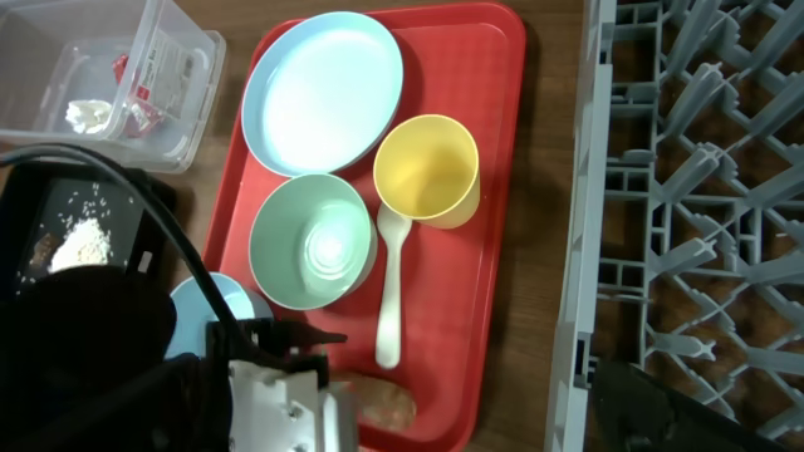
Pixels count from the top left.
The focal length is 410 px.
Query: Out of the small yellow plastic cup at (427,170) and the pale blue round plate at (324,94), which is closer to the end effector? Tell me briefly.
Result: I'd say the small yellow plastic cup.
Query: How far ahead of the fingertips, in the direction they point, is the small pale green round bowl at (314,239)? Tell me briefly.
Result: About 0.273 m, forward only.
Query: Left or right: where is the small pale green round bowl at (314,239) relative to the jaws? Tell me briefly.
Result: That's left.
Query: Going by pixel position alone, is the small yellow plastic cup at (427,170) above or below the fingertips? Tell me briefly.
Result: The small yellow plastic cup at (427,170) appears above the fingertips in the shot.
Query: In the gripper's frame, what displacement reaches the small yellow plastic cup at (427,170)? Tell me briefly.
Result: Shift 0.023 m right, 0.030 m down and 0.261 m forward.
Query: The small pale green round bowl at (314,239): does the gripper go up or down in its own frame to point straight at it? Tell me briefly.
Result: You'd move down.
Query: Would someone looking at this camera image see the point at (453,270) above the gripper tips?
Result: Yes.
